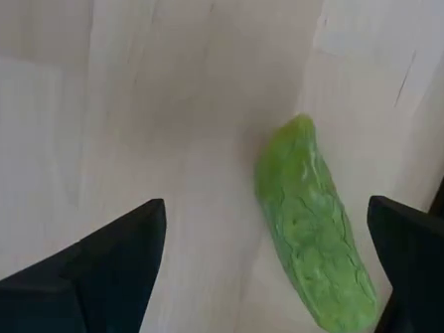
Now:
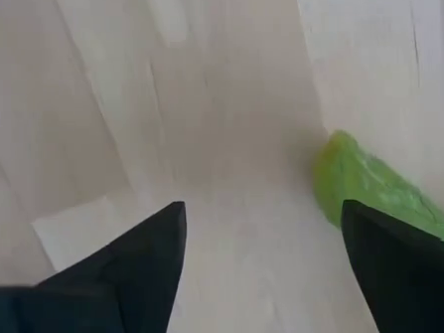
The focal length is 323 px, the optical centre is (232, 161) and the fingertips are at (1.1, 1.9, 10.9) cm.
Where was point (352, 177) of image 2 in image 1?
[295, 162]
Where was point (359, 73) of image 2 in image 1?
[346, 80]
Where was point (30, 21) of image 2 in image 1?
out of view
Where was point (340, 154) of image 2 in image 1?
[297, 134]
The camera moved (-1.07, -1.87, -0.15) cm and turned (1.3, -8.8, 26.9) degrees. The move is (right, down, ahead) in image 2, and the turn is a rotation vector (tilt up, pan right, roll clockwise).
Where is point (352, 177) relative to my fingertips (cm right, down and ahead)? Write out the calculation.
In image 1: (295, 162)
Lens distortion: small
Without the rotation = (295, 162) rotated by (-1.3, 8.8, -26.9) degrees = (342, 128)
Shift in y = 128 − 177 = -49 px
Pixels from centre = 128 − 161 = -33 px
Depth = (focal length × move down − pixels from centre × move ahead) / shift = (323 × (-1.87) − (-33) × (-0.15)) / (-49) = (-604.01 − 4.95) / (-49) = -608.96 / (-49) = 12.4 cm
Right of the camera = (x − centre x) × depth / focal length = (352 − 232) × 12.4 / 323 = 4.6 cm
Down from the camera = (y − centre y) × depth / focal length = (177 − 161) × 12.4 / 323 = 0.6 cm
From the fingertips = (right, down, depth) − fingertips = (4.6, 0.6, 12.4) − (1.1, 1.9, 10.9) = (3.5, -1.3, 1.5) cm
If I closed now, would that point be between the fingertips? no
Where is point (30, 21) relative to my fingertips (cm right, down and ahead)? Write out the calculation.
In image 1: out of view, so can't triangulate
Estimated depth ≈ 12.3 cm
Right of the camera = (x − centre x) × depth / focal length = (30 − 232) × 12.3 / 323 = -7.7 cm
Down from the camera = (y − centre y) × depth / focal length = (21 − 161) × 12.3 / 323 = -5.3 cm
From the fingertips = (right, down, depth) − fingertips = (-7.7, -5.3, 12.3) − (1.1, 1.9, 10.9) = (-8.8, -7.2, 1.4) cm
If I closed now, would that point be between the fingertips? no
